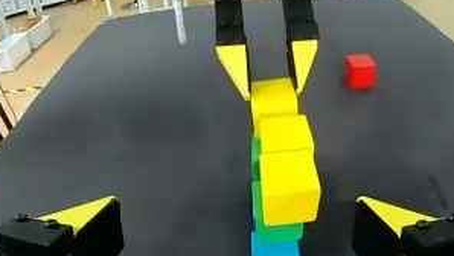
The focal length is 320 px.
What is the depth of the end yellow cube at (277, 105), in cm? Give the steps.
Real size ≈ 3.1 cm
Edges: (251, 109), (297, 103)
Apparent size = sqrt((297 - 251)^2 + (109 - 103)^2) = 46 px
Distance from the camera = focal length * real size / apparent size = 320 * 3.1 / 46 = 21.6 cm
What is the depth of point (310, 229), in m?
0.226
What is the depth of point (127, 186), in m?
0.276
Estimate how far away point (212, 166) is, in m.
0.292
